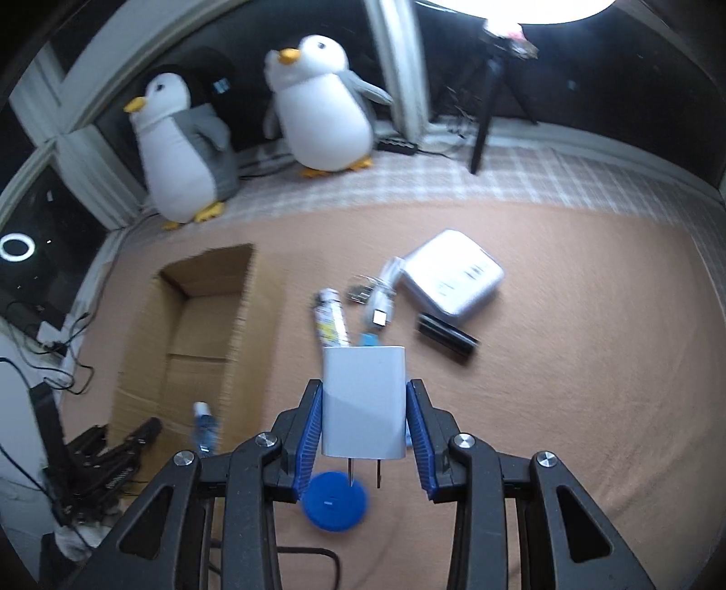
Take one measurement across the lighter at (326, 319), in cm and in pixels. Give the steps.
Actual size ≈ 2.7 cm
Endpoints: (314, 322), (344, 316)
Apparent size = √((344 − 314)² + (322 − 316)²) = 31 px
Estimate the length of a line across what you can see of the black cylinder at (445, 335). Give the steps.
Actual size ≈ 5.3 cm
Endpoints: (417, 318), (474, 353)
Apparent size = √((474 − 417)² + (353 − 318)²) = 67 px
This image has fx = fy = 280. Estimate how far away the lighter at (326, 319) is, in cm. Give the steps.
Depth = focal length × actual size / apparent size = 280 × 2.7 / 31 = 24.4 cm
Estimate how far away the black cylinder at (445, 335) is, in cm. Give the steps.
Depth = focal length × actual size / apparent size = 280 × 5.3 / 67 = 22.1 cm
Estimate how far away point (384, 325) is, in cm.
22.6
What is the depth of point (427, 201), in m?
0.299
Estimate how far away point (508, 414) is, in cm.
18.5
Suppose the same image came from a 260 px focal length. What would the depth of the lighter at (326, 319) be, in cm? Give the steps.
Depth = focal length × actual size / apparent size = 260 × 2.7 / 31 = 22.6 cm
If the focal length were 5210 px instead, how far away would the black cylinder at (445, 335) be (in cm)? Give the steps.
Depth = focal length × actual size / apparent size = 5210 × 5.3 / 67 = 412.1 cm
